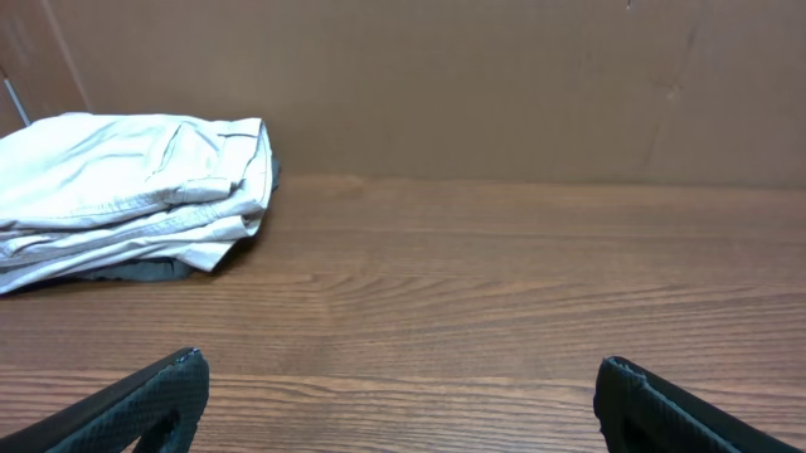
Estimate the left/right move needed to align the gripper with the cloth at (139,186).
Around 25.0cm left.
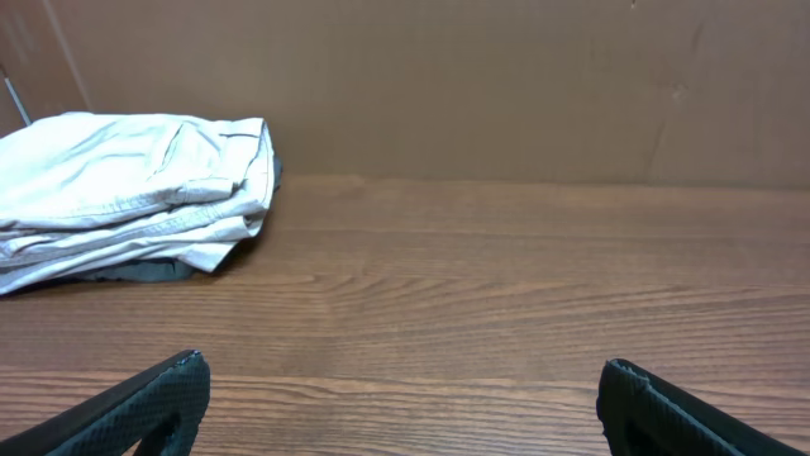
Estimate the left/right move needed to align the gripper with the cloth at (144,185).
Around 24.7cm left.
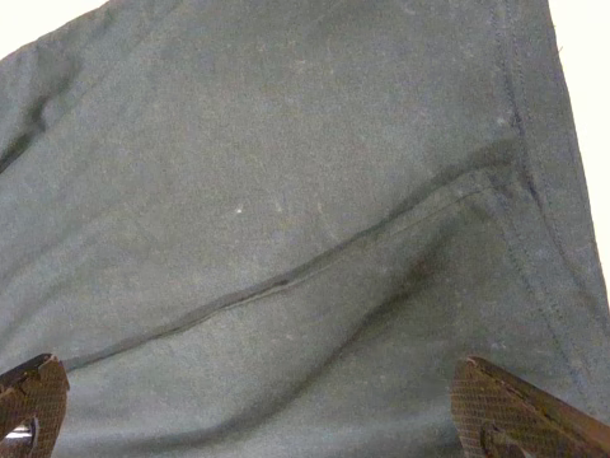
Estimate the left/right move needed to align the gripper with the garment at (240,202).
Around 1.1cm left.
